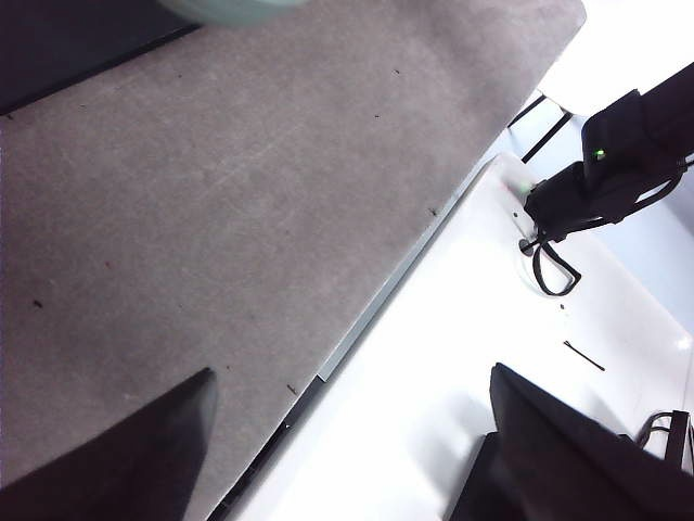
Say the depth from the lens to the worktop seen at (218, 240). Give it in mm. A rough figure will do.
Around 342 mm.
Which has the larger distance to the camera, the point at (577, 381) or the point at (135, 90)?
The point at (577, 381).
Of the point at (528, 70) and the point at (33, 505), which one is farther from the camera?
The point at (528, 70).
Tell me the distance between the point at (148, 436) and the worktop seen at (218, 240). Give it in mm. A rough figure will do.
Around 264 mm.
